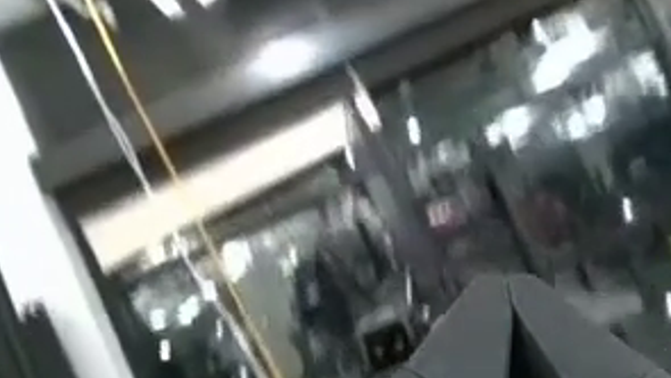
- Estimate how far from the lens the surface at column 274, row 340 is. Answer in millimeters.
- 3610 millimeters
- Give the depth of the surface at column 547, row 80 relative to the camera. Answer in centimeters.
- 370.2 centimeters
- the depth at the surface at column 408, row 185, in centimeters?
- 360.1 centimeters
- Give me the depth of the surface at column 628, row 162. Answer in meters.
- 3.645 meters
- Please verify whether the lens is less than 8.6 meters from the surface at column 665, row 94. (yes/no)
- yes
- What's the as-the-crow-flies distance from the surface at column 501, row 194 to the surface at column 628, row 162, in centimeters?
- 68.6 centimeters
